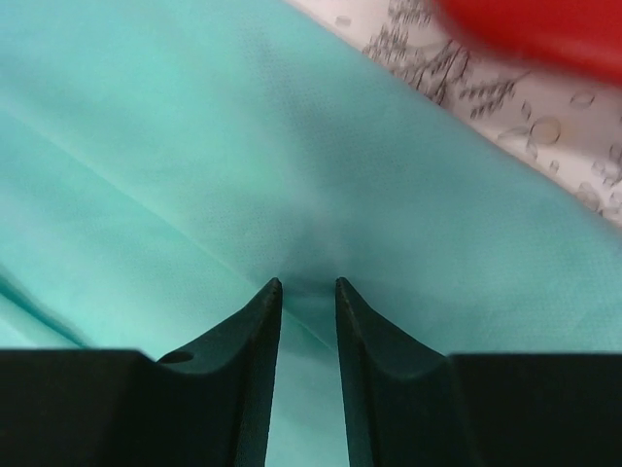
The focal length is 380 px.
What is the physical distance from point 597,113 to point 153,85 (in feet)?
0.515

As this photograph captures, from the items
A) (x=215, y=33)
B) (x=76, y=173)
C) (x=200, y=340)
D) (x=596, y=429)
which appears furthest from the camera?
(x=76, y=173)

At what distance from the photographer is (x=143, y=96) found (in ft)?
0.492

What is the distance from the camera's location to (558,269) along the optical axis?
0.130 metres

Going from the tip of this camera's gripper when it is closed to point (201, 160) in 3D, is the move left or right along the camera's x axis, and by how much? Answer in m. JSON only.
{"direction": "left", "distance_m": 0.042}

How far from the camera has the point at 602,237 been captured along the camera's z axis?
0.126m

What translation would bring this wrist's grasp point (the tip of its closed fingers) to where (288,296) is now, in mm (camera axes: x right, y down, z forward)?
(-8, 4, 4)

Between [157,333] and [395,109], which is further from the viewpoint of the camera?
[157,333]

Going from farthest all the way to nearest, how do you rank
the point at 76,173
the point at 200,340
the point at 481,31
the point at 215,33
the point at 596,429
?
the point at 76,173 → the point at 215,33 → the point at 481,31 → the point at 200,340 → the point at 596,429

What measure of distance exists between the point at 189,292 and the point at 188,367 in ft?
0.325

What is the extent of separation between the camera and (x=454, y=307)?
0.140 m

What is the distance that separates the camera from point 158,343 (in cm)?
16.6

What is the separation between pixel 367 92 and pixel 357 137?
16 millimetres

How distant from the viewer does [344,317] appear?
11.0cm

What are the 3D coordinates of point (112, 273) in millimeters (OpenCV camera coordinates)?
(-87, 16, 167)

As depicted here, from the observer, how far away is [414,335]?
0.145 m

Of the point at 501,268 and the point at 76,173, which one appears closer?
the point at 501,268

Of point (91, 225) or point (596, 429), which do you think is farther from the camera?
point (91, 225)

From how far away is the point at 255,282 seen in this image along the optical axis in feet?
0.512

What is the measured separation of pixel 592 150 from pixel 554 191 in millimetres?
17

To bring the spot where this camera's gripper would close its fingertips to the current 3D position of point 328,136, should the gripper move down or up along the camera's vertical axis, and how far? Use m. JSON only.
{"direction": "up", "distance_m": 0.056}

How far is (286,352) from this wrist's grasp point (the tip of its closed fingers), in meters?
0.032

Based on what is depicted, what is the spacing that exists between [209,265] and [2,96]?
0.114 metres

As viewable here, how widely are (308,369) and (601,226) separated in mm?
118

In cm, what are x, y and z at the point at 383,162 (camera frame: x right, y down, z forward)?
(2.6, -2.7, 13.7)

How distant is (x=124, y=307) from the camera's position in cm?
16.7

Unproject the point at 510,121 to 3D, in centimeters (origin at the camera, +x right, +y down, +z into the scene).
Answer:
(6.6, -3.9, 12.6)
